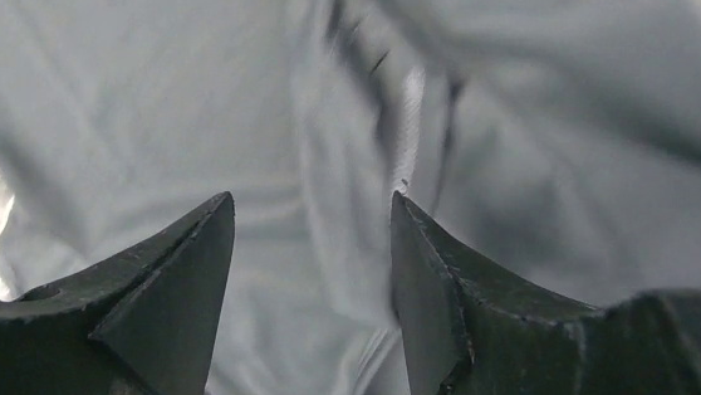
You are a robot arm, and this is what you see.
the grey fabric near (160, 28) left or right of hand:
left
